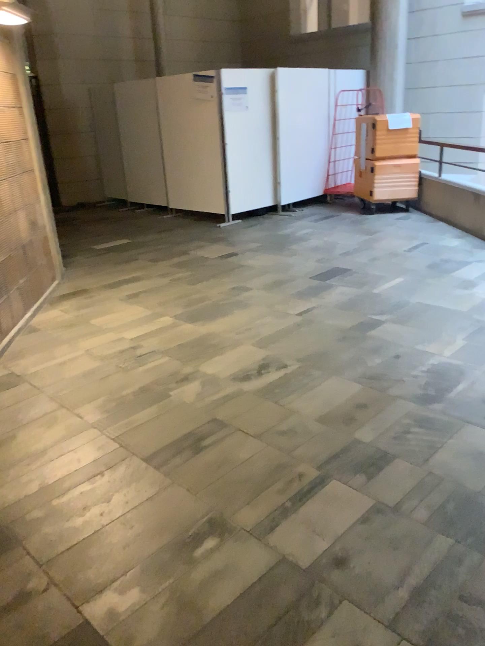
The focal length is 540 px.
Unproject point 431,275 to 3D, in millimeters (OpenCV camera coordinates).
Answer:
(1658, -356, 4672)

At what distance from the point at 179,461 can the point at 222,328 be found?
156cm

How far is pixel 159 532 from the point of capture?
1996mm

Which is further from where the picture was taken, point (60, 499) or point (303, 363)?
point (303, 363)

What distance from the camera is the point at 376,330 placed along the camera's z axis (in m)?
3.64

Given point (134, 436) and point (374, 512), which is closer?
point (374, 512)

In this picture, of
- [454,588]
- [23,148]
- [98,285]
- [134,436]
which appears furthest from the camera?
[98,285]

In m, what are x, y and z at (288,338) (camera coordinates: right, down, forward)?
(0.31, 0.15, 3.61)

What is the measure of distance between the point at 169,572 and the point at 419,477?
42.1 inches

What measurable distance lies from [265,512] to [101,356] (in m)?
1.84

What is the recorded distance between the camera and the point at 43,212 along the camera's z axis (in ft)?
15.8

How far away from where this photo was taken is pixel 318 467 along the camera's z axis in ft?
7.59

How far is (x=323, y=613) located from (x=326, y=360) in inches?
69.4

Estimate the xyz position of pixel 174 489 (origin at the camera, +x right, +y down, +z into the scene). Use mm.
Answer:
(-278, 720, 2223)

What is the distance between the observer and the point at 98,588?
178 cm

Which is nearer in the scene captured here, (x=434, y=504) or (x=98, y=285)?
(x=434, y=504)

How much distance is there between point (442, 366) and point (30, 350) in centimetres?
265

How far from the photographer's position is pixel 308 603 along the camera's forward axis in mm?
1682

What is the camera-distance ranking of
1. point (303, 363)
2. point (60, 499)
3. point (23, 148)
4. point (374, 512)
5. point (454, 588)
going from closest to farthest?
point (454, 588) < point (374, 512) < point (60, 499) < point (303, 363) < point (23, 148)

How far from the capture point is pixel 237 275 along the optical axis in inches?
196

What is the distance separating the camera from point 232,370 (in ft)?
10.6

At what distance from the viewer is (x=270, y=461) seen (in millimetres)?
2367

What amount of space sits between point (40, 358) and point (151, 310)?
1010 mm
